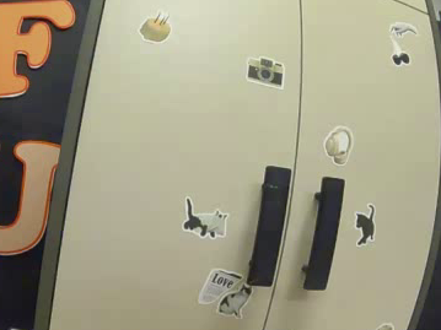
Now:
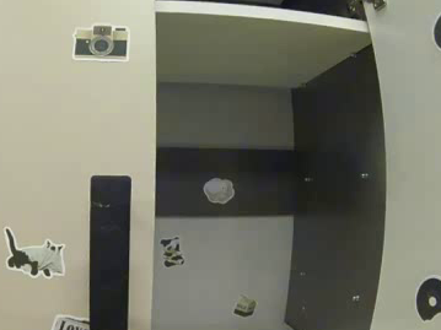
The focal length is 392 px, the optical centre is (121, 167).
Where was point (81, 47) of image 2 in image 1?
[252, 72]
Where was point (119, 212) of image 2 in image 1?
[282, 193]
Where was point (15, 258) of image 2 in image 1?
[190, 222]
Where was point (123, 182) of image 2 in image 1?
[286, 172]
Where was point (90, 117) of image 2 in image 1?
[255, 125]
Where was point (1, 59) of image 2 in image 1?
[193, 69]
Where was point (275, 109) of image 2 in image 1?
hidden
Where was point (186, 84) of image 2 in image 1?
hidden
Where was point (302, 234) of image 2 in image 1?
hidden
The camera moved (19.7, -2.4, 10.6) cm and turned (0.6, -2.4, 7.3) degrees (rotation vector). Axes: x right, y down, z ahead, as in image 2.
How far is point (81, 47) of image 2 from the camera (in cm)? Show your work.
Match in image 1: (252, 72)
Lens distortion: too large to triangulate
Depth: about 34.0 cm
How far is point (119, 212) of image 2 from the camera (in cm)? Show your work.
Match in image 1: (282, 193)
Lens distortion: too large to triangulate
Depth: about 29.8 cm
